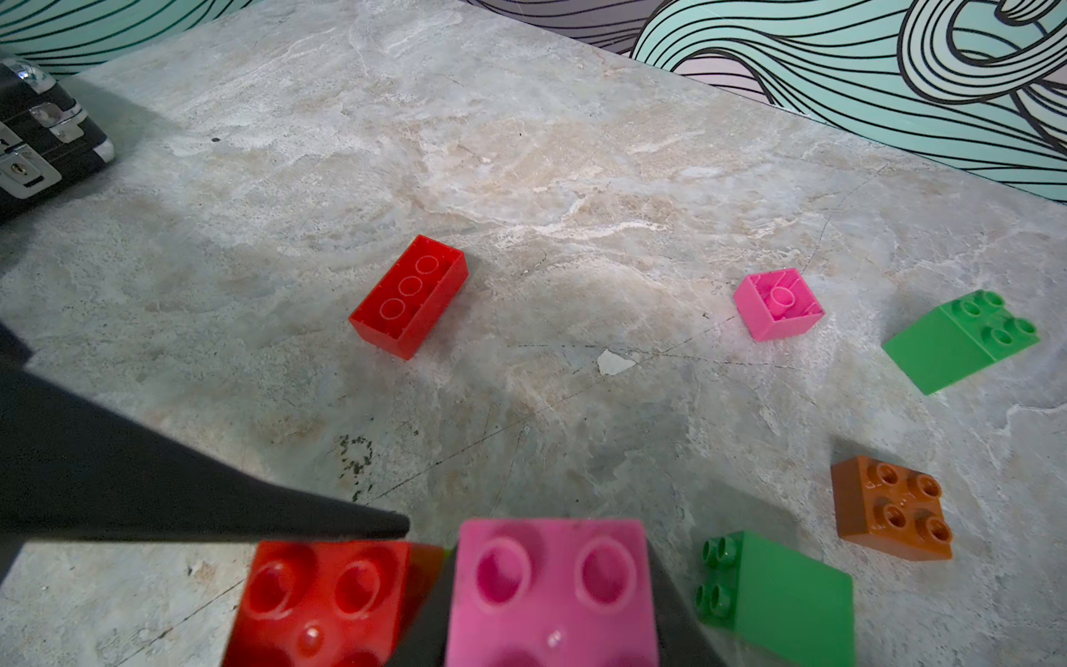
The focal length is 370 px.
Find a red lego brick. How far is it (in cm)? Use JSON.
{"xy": [394, 318], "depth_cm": 19.7}
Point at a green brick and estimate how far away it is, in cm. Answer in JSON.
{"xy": [772, 593], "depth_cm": 13.2}
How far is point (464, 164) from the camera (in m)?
0.287
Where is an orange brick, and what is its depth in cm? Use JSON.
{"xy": [887, 498], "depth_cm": 16.3}
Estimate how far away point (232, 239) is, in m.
0.243
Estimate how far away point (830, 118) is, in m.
0.368
